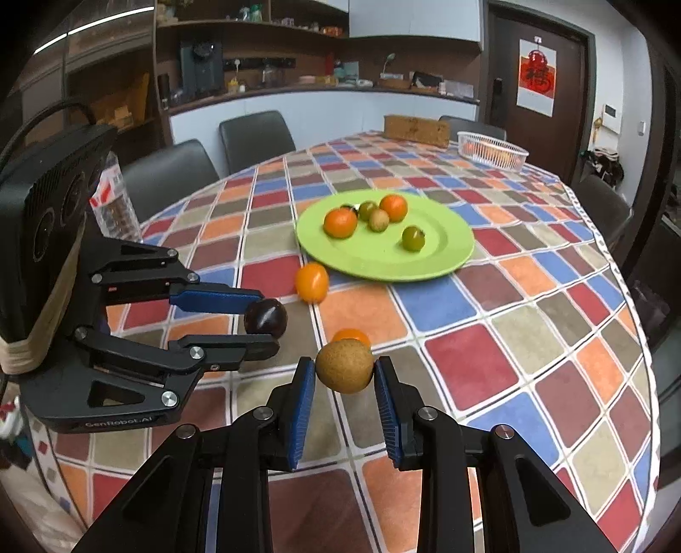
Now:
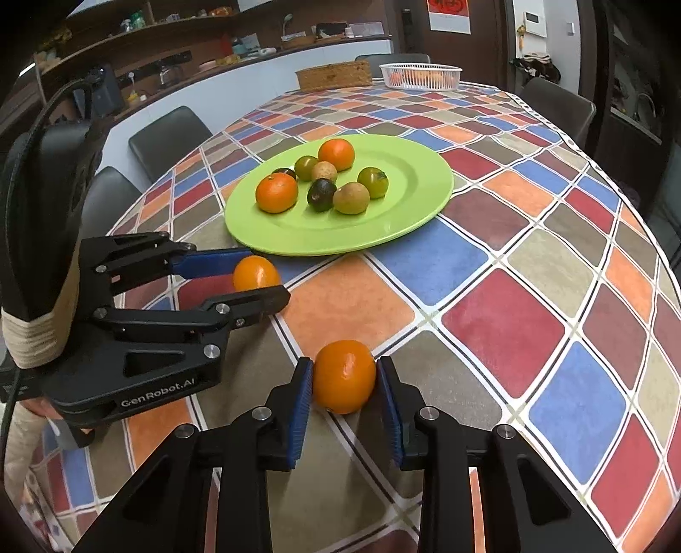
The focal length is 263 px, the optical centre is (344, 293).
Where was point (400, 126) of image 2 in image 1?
[454, 196]
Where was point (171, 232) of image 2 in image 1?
[246, 223]
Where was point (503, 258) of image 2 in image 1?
[488, 318]
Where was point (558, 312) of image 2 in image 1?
[517, 367]
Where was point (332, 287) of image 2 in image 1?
[358, 300]
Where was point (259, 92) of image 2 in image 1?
[347, 121]
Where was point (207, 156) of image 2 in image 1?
[288, 168]
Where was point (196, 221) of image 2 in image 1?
[268, 221]
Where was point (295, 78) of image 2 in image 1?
[382, 121]
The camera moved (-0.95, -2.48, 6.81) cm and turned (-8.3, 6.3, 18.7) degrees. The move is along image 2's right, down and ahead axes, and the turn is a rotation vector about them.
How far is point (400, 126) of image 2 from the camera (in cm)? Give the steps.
In image 1: (454, 196)
Lens distortion: too large to triangulate
Depth by eye ~ 35.6 cm
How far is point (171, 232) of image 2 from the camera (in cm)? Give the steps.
In image 1: (246, 223)
Lens distortion: too large to triangulate
Depth by eye ~ 27.0 cm
